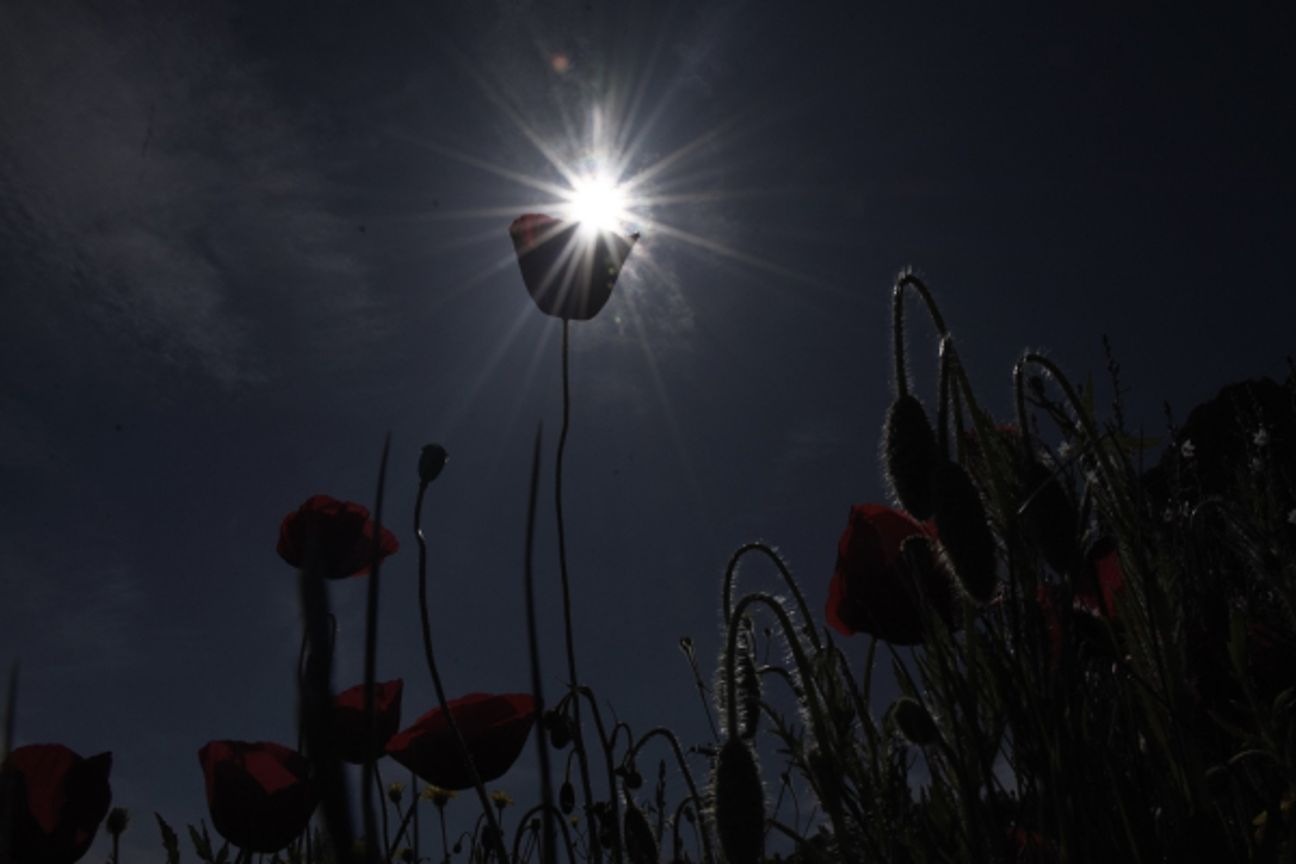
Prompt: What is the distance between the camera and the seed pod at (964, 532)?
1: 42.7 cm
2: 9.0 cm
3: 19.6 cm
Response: 3

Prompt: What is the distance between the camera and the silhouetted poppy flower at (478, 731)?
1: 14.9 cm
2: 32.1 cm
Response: 2

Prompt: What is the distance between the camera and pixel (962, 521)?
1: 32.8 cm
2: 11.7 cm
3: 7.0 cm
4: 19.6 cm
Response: 4

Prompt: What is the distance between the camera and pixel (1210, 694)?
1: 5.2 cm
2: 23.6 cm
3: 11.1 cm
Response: 2

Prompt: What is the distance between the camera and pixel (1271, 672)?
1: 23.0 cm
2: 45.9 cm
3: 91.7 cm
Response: 1

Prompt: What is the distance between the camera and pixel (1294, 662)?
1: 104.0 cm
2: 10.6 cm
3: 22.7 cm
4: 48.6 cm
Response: 3

